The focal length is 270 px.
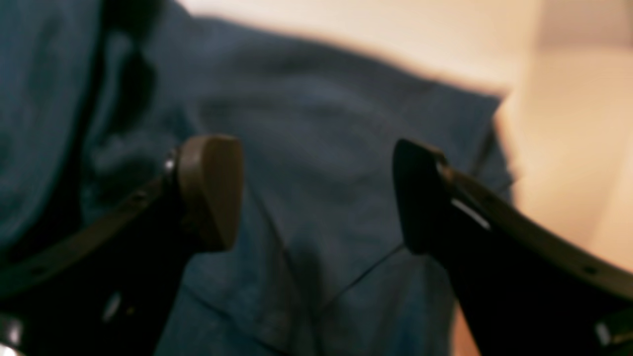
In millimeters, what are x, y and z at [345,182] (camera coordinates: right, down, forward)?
(18, 3, 176)

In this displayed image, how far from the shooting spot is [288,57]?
18.6cm

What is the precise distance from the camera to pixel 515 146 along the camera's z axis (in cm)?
19.8

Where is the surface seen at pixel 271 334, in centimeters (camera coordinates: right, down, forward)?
(-2.6, 8.8, 15.3)

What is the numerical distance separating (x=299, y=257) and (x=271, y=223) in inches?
1.06

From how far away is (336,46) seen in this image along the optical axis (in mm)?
191

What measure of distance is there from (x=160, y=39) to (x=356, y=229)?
0.546 feet

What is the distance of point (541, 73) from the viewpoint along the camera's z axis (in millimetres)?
211

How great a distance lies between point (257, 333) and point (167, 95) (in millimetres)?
142

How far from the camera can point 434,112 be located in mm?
194

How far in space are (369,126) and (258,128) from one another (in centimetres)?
7.4

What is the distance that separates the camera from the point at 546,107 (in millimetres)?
207

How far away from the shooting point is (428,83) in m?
0.197

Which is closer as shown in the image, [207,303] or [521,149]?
[207,303]

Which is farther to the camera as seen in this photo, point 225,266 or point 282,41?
point 282,41

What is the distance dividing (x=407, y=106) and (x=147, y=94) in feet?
0.535

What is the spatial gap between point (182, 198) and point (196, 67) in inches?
4.91

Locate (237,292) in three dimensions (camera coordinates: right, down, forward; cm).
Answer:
(-4.3, 6.2, 14.6)

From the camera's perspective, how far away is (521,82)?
8.15 inches

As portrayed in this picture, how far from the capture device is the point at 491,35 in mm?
209
